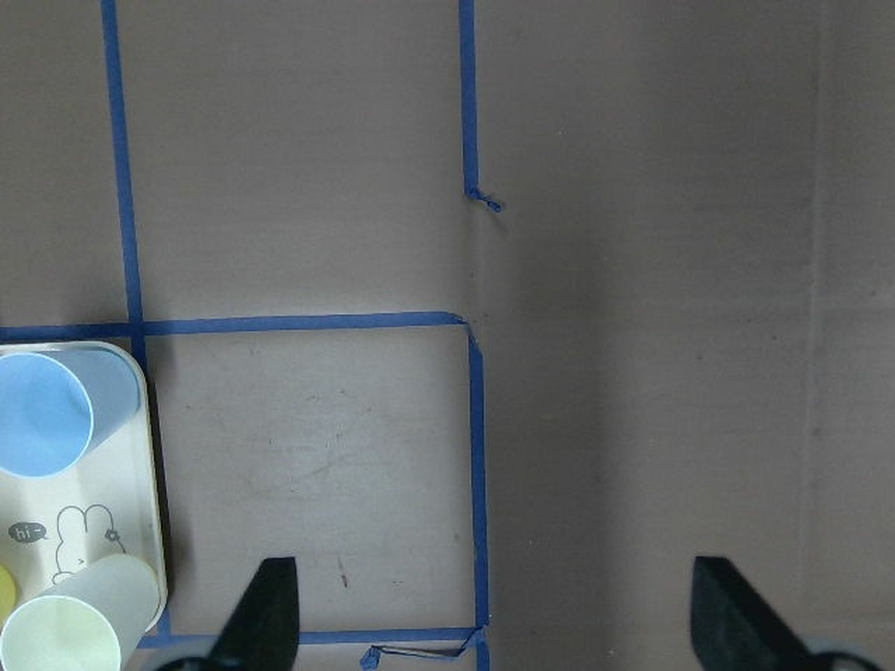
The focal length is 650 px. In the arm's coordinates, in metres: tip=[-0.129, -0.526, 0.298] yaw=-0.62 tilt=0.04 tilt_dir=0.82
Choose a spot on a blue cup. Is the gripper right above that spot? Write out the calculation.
Blue cup: at (42, 418)
Where the gripper would land: (469, 386)
Error right in the picture ≈ -0.288 m
Error up in the picture ≈ -0.013 m
Picture right, in the arm's axes = (cos(yaw), sin(yaw)) = (cos(-0.62), sin(-0.62)) = (0.814, -0.581)
Picture up, in the arm's axes = (-sin(yaw), cos(yaw)) = (0.581, 0.814)
Move = error right × picture right + error up × picture up = -0.288 × (0.814, -0.581) + (-0.013) × (0.581, 0.814) = (-0.242, 0.157) m
New position = tip + move = (-0.129, -0.526) + (-0.242, 0.157) = (-0.371, -0.369) m
Length of the move = √((-0.242)² + 0.157²) = 0.288 m
Lined up (within 0.02 m)? 0.288 ≥ 0.02, so no
